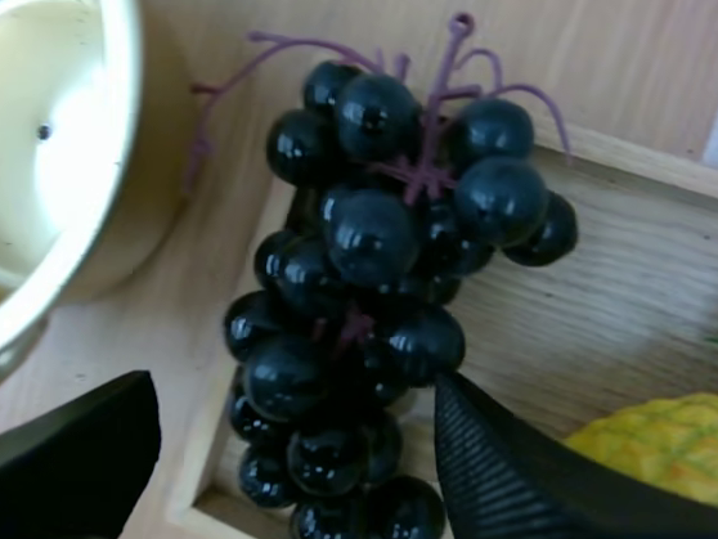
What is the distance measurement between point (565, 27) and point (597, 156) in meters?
0.054

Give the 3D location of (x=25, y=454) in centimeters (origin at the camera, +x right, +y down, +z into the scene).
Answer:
(-4.9, 2.7, 7.2)

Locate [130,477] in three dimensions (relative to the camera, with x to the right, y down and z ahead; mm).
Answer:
(-48, 43, 103)

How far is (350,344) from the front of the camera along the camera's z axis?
0.426 feet

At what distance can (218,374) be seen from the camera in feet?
0.579

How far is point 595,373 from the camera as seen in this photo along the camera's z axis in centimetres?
15.9

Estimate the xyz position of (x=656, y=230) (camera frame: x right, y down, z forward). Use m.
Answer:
(0.092, -0.012, 0.154)

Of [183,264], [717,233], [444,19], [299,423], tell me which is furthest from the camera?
[183,264]

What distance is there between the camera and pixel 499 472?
7.6 centimetres

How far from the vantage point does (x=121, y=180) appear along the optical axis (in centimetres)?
11.9

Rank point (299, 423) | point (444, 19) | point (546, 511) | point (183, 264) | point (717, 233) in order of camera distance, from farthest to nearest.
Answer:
point (183, 264) → point (444, 19) → point (717, 233) → point (299, 423) → point (546, 511)

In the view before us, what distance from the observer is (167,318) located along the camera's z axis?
0.198 meters

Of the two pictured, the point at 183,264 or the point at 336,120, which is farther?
the point at 183,264

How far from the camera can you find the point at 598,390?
0.521ft

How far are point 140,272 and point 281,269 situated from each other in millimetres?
96

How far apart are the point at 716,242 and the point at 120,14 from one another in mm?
176

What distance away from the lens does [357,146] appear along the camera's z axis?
0.126m

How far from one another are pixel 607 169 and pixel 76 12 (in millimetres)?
206

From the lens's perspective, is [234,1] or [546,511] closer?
[546,511]

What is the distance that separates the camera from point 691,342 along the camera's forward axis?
0.502ft

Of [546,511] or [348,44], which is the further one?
[348,44]

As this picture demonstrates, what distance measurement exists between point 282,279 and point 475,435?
0.063 metres
